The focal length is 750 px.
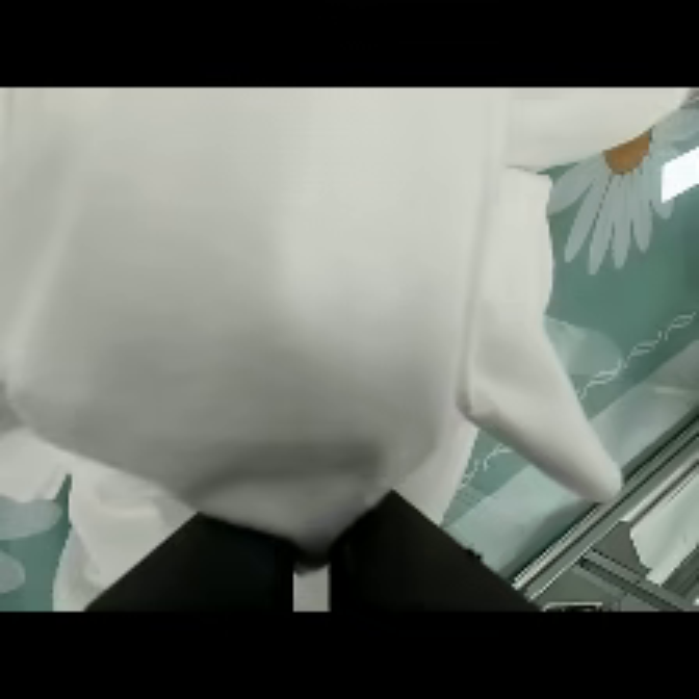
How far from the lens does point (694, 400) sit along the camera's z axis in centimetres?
43.3

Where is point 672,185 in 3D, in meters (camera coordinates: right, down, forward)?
(0.163, -0.083, 0.353)

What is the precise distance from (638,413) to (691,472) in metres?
0.084

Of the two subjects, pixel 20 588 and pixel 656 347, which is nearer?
pixel 20 588

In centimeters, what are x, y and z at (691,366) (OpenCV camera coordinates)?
(20.4, 0.3, 41.9)

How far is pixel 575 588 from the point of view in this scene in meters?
0.392

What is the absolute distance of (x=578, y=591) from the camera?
0.396 m

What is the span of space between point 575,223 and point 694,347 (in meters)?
0.151

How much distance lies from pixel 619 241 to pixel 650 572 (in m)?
0.218

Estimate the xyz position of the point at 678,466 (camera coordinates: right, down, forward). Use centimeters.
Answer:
(20.4, 6.1, 43.3)

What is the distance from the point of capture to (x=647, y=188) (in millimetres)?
343

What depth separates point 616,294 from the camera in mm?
349

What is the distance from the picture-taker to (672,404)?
16.38 inches

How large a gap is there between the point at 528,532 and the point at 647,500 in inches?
4.26

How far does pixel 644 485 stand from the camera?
41.1 centimetres

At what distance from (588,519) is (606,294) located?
0.386 feet

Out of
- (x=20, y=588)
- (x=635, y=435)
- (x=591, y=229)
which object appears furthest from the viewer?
(x=635, y=435)

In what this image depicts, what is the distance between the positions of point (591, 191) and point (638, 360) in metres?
0.104

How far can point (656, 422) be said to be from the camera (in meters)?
0.410

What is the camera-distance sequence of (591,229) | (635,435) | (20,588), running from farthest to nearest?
(635,435), (591,229), (20,588)

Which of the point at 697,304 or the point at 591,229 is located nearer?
the point at 591,229

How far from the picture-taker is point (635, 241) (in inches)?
13.73
